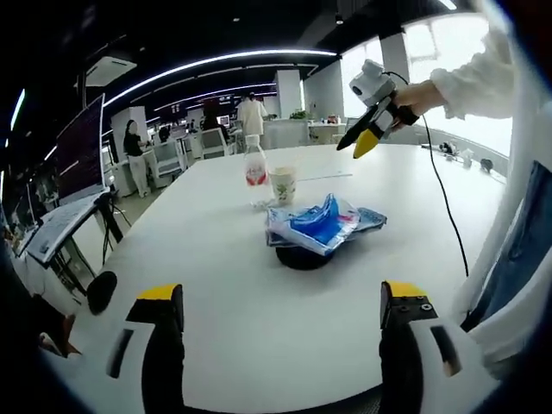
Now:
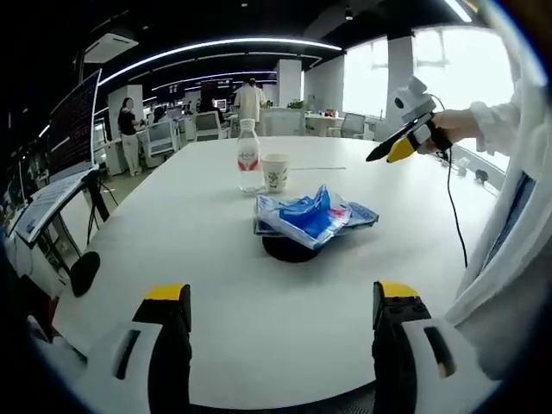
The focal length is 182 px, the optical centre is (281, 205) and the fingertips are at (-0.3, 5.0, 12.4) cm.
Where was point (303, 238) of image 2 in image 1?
[315, 245]
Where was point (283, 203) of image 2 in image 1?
[293, 214]
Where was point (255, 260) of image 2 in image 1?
[269, 271]
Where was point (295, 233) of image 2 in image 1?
[306, 241]
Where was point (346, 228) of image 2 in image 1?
[355, 232]
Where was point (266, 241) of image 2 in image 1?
[280, 251]
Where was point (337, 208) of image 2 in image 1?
[346, 214]
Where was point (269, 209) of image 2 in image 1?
[280, 220]
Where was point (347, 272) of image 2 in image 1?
[358, 276]
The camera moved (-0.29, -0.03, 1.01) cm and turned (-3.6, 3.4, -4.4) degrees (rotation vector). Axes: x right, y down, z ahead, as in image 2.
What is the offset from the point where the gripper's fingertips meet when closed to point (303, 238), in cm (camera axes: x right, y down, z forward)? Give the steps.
Same point in image 1: (315, 245)
Lens distortion: small
With the camera's turn undone = (315, 245) rotated by (3.6, -3.4, 4.4) degrees = (301, 235)
Disparity in y = 235 - 238 = -3 px, too small to triangulate
Depth ≈ 21.8 cm
Right of the camera = (x - centre x) · depth / focal length = (303 - 281) · 21.8 / 182 = 2.6 cm
Down from the camera = (y - centre y) · depth / focal length = (238 - 205) · 21.8 / 182 = 4.0 cm
From the fingertips = (right, down, depth) - fingertips = (2.6, 4.0, 21.8) - (-0.3, 5.0, 12.4) = (2.9, -1.0, 9.4) cm
Between the fingers? no
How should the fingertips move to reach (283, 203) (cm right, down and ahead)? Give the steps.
Same point in image 1: (293, 214)
Lens distortion: small
With the camera's turn undone = (293, 214) rotated by (3.6, -3.4, 4.4) degrees = (282, 203)
Disparity in x = 282 - 283 = -1 px, too small to triangulate
Depth ≈ 34.1 cm
Right of the camera = (x - centre x) · depth / focal length = (283 - 281) · 34.1 / 182 = 0.4 cm
Down from the camera = (y - centre y) · depth / focal length = (203 - 205) · 34.1 / 182 = -0.4 cm
From the fingertips = (right, down, depth) - fingertips = (0.4, -0.4, 34.1) - (-0.3, 5.0, 12.4) = (0.7, -5.4, 21.7) cm
Between the fingers? no
